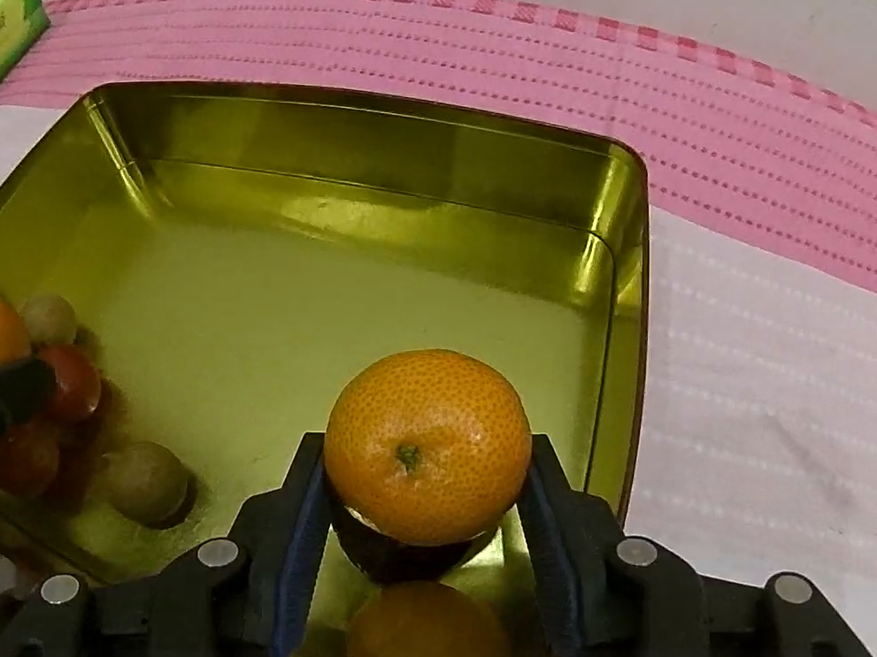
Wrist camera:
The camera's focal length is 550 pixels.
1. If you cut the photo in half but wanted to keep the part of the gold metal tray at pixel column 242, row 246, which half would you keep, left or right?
left
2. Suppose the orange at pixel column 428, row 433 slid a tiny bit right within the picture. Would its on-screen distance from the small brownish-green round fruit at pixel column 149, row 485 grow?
yes
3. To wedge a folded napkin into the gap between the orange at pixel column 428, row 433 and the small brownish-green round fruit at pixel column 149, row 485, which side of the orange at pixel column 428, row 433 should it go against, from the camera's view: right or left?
left
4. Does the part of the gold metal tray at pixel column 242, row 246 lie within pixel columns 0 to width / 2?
yes
